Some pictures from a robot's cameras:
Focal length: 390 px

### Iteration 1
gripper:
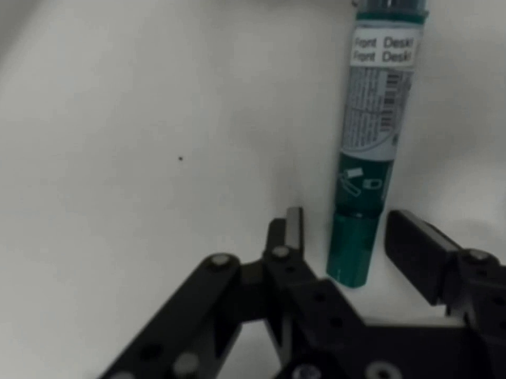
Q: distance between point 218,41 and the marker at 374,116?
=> around 7 centimetres

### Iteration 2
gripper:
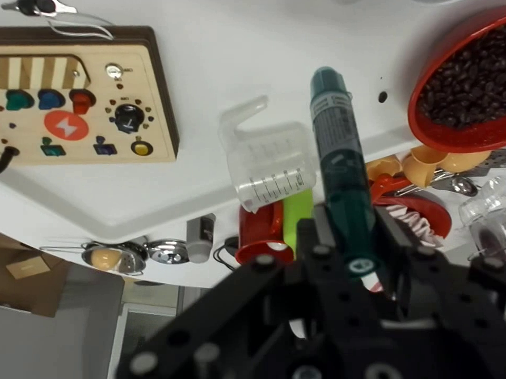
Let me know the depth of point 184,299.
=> around 134 centimetres

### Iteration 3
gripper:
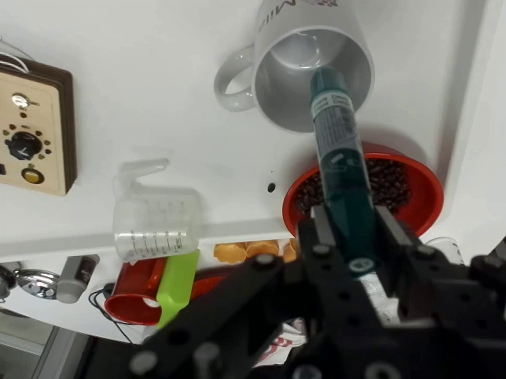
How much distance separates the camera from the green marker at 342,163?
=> around 17 centimetres
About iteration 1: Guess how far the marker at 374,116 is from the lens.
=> around 14 centimetres
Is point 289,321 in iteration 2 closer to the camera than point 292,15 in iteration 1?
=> yes
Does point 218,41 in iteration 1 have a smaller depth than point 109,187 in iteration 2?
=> yes
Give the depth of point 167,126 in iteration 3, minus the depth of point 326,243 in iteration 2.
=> 28 centimetres
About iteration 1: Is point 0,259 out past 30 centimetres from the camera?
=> no
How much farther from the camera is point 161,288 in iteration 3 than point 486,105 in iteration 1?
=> 37 centimetres
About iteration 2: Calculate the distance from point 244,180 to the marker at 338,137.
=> around 24 centimetres
